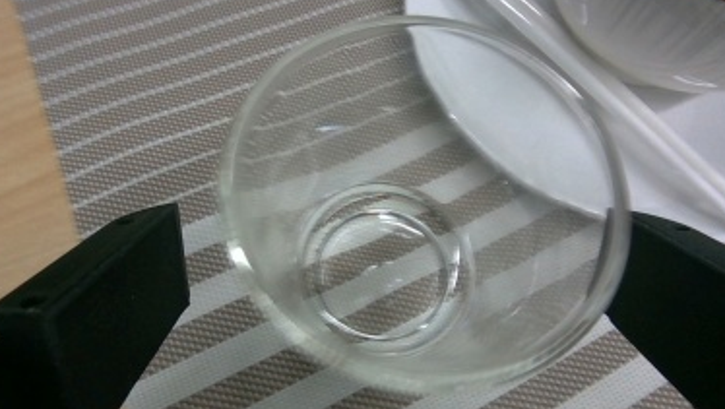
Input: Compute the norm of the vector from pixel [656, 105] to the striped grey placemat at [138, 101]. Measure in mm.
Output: approx 219mm
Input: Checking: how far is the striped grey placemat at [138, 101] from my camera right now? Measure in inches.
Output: It's roughly 6.9in from the lens.
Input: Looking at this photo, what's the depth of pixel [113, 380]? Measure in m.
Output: About 0.066m from the camera.
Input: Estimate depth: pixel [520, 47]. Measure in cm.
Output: About 18.4cm.
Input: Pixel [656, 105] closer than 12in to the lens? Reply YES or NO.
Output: YES
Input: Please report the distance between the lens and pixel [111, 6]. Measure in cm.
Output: I'd estimate 19.2cm.
